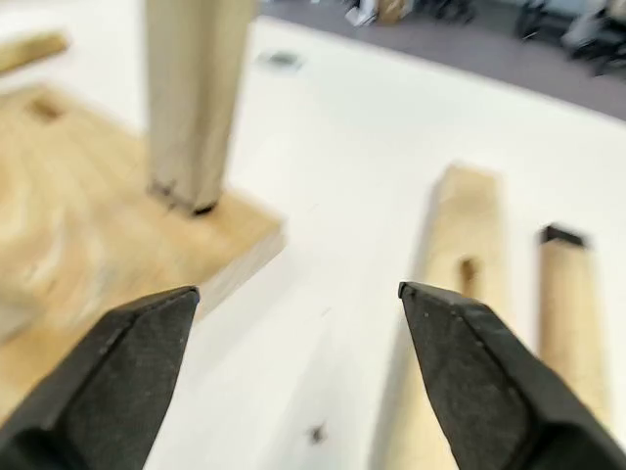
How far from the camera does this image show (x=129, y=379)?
0.215 ft

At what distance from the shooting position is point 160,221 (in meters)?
0.18

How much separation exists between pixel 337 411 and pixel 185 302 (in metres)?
0.09

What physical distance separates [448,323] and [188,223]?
154 mm

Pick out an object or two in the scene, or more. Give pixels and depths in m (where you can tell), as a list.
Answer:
- slotted bar (460, 265): 0.186 m
- thin crossbar (566, 294)

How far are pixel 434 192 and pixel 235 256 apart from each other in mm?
184

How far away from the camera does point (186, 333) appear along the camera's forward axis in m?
0.09

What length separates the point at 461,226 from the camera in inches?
8.06

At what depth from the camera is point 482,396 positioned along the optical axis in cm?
6.0

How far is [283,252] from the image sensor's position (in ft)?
0.66

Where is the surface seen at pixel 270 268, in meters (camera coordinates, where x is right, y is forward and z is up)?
(-0.024, 0.191, -0.005)

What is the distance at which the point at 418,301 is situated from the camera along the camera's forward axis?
0.295 ft

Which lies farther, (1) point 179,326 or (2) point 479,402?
(1) point 179,326

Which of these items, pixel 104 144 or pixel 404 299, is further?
pixel 104 144

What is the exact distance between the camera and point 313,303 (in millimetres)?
176

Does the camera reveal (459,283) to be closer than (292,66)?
Yes

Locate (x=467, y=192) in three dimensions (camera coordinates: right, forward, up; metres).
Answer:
(0.122, 0.228, 0.053)

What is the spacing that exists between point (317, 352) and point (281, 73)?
36.1 cm
